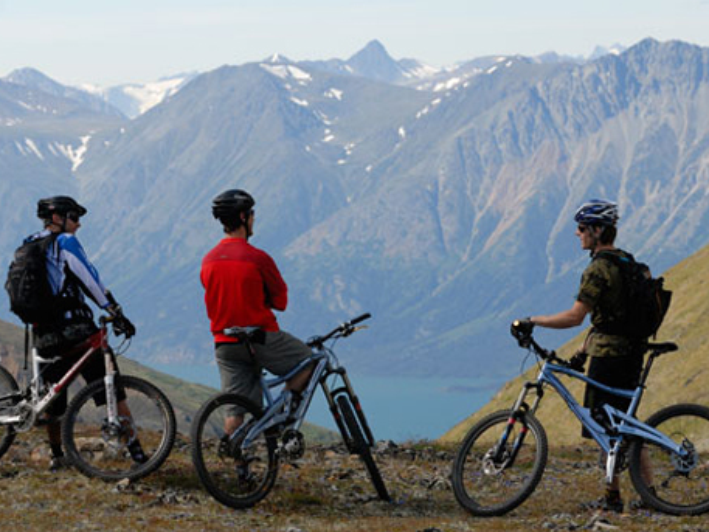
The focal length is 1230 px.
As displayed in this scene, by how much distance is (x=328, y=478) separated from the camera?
61.1ft

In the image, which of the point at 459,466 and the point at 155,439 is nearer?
the point at 459,466

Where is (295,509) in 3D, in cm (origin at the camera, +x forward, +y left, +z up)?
(1613, 77, -320)

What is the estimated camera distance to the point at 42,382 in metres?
17.1

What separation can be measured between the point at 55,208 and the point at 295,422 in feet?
14.8

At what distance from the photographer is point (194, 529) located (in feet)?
47.4

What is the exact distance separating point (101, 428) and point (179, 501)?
1.48 metres

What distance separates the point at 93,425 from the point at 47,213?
12.1ft

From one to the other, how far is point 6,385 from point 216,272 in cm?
431

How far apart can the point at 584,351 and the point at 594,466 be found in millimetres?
8230

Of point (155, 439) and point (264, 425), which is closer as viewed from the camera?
point (264, 425)

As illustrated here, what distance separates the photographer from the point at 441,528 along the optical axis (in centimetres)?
1406

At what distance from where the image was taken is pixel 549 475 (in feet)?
67.6

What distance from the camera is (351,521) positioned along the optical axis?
50.2 feet

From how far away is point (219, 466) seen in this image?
1548 cm

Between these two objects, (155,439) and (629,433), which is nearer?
(629,433)

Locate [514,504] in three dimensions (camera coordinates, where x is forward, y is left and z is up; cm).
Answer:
(1488, -193, -288)

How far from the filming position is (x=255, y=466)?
51.3 ft

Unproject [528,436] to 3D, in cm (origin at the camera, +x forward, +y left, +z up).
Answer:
(1521, -214, -210)

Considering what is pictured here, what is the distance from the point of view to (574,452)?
26346mm

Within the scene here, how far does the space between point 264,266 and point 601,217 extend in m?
4.12
